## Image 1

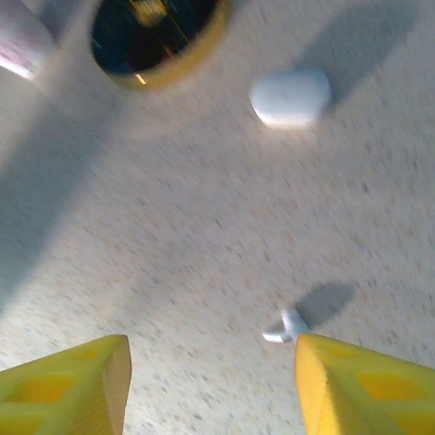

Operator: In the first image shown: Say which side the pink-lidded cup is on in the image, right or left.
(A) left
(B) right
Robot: (A) left
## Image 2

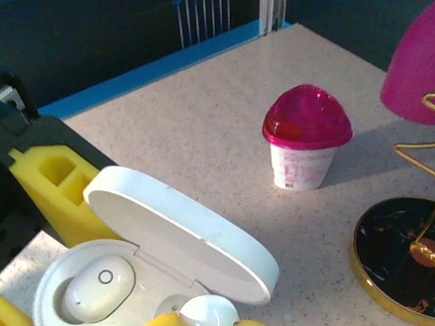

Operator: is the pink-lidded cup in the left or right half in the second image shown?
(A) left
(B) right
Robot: (B) right
